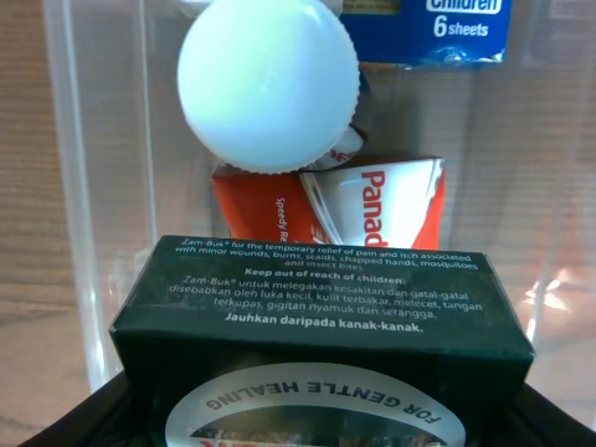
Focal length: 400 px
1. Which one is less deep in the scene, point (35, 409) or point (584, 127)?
Point (584, 127)
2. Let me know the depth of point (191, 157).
18.1 centimetres
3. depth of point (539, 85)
17.3 centimetres
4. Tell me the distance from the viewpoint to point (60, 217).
18.9 centimetres
